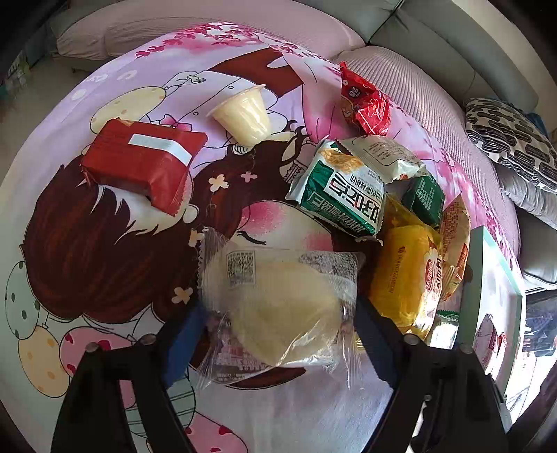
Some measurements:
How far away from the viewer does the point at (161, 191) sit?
11.1 cm

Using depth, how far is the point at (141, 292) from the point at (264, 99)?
17.6 cm

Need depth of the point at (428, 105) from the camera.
29.5 cm

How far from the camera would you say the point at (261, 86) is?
12.1 cm

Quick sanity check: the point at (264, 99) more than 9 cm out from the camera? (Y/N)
Y

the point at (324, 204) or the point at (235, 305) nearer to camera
the point at (235, 305)

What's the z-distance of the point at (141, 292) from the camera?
10.5 cm

